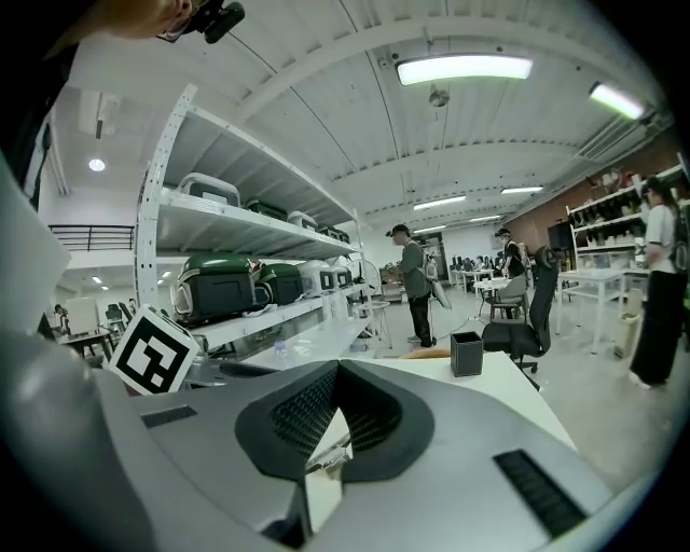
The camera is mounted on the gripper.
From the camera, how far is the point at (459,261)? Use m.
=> 4.02 m
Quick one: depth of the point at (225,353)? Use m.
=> 1.95 m
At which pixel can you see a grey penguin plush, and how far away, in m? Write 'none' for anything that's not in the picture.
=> none
